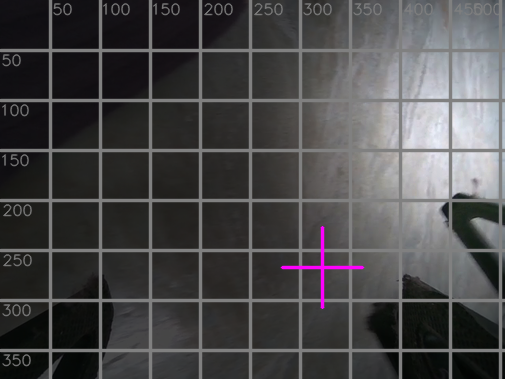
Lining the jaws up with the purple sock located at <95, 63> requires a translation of 5 centimeters to the left and 6 centimeters up.
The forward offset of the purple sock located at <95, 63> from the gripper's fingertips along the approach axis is 4 centimeters.
